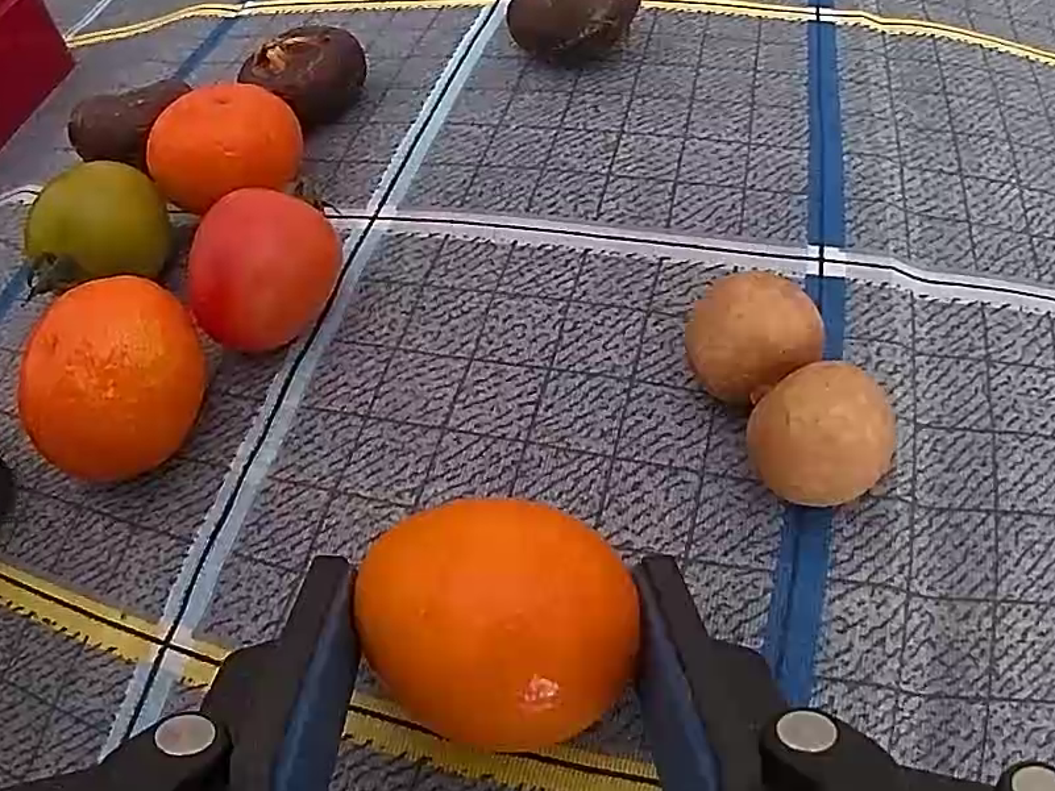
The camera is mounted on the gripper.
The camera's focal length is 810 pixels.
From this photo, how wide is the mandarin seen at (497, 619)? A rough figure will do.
The estimated width of the mandarin seen at (497, 619) is 4 cm.
